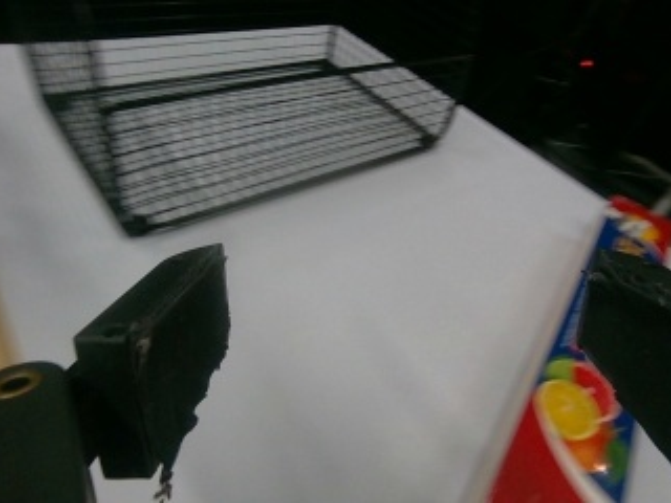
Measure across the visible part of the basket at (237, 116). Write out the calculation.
Physical size ≈ 39.3 cm
Opposite edges: (53, 117), (449, 117)
Size in the image = 449 - 53 = 396 px
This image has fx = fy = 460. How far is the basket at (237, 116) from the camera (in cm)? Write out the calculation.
Distance = focal length · physical size / size in the image = 460 · 39.3 / 396 = 45.7 cm
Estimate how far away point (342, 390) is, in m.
0.262
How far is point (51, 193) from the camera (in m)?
0.324
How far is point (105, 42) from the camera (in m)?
0.494
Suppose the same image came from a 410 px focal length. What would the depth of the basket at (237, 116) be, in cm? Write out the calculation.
Distance = focal length · physical size / size in the image = 410 · 39.3 / 396 = 40.7 cm
